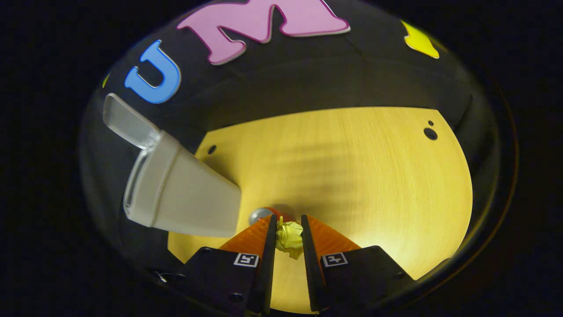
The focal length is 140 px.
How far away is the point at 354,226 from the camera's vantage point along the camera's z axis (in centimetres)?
25.9

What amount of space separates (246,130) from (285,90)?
24.0 centimetres

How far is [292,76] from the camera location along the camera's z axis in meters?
0.329

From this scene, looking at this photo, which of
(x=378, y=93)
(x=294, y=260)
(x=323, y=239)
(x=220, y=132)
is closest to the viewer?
(x=323, y=239)

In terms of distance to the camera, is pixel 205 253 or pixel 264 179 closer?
pixel 205 253

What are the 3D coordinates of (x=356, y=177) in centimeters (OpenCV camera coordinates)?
(18.5, 4.4, 32.0)

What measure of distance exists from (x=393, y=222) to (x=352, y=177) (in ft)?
0.565

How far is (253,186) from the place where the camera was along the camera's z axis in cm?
39.6

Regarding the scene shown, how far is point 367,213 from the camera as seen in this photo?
0.262 m

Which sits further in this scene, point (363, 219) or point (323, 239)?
point (363, 219)

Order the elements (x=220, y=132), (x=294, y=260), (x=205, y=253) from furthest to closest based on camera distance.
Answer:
(x=220, y=132)
(x=294, y=260)
(x=205, y=253)

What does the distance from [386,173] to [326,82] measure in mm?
328

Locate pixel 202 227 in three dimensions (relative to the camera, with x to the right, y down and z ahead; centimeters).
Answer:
(-18.4, 17.1, 25.6)

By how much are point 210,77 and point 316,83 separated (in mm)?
330

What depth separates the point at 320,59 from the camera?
0.255 metres

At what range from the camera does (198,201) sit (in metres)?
0.264

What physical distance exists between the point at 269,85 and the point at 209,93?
22.2 cm

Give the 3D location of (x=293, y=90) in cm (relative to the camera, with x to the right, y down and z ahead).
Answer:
(3.3, -25.3, 38.3)

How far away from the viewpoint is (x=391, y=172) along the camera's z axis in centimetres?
28.5

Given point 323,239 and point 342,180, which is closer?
point 323,239

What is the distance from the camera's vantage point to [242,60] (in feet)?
0.885

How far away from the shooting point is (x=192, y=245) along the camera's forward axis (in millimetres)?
374
